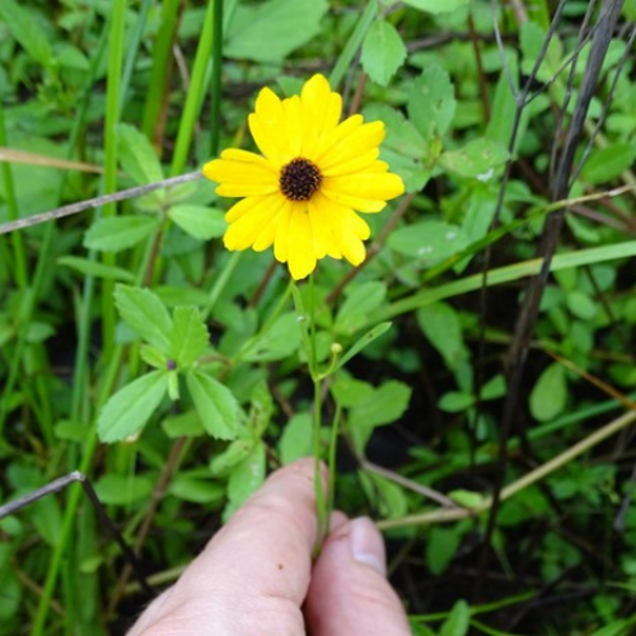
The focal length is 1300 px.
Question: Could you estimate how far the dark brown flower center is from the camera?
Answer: 13.4 inches

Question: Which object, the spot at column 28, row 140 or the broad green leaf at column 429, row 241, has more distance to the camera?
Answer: the spot at column 28, row 140

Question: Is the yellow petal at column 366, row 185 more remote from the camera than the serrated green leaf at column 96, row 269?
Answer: no

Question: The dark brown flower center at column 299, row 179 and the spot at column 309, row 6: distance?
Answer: 6.6 inches

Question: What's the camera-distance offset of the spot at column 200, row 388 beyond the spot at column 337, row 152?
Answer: 2.0 inches

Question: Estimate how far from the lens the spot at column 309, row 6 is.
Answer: 19.1 inches

